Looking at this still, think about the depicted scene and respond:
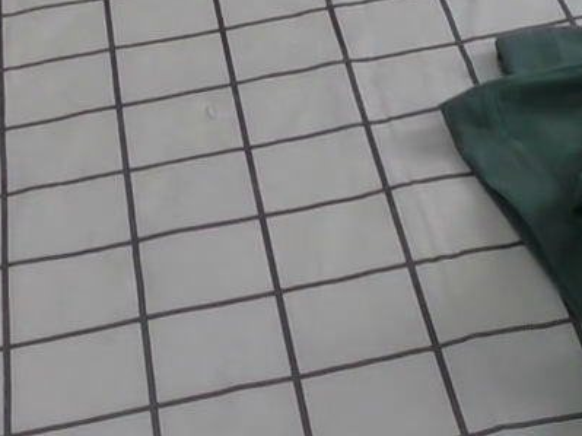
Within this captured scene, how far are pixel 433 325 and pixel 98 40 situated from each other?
22.3cm

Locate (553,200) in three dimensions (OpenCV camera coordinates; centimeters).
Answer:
(9.3, -0.6, 46.3)

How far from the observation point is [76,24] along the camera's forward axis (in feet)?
1.940

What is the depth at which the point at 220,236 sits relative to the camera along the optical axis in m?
0.484

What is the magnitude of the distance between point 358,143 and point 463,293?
0.293 ft

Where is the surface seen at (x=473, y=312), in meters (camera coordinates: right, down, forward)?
(0.062, 0.032, 0.441)

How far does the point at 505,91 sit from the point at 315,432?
161mm

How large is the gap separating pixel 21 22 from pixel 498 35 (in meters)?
0.211

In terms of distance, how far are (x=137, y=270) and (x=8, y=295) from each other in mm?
47

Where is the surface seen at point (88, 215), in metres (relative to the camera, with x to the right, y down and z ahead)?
(-0.076, -0.001, 0.503)

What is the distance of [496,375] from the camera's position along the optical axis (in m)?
0.420

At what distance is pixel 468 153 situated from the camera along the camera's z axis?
491mm

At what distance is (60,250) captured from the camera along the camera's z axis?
490 mm

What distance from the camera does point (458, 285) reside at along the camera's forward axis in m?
0.451

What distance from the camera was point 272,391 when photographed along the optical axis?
43.0 cm

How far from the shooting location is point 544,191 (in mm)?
468

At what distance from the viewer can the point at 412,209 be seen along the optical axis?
0.480m
